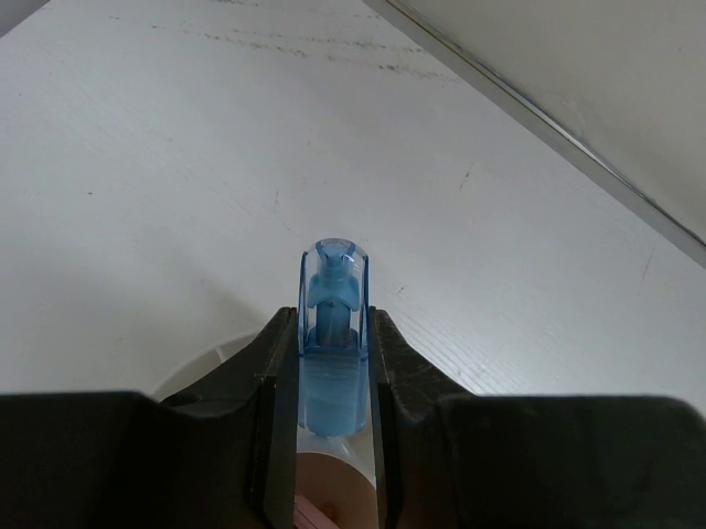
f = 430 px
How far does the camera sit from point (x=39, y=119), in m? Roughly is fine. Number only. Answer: 0.27
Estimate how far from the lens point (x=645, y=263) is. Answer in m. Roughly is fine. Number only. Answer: 0.31
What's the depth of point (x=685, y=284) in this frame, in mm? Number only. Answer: 313
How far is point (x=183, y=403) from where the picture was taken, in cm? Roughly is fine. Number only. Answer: 7
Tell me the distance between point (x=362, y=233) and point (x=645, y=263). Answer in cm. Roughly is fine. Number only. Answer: 21
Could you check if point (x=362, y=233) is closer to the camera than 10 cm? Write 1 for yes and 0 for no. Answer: 0
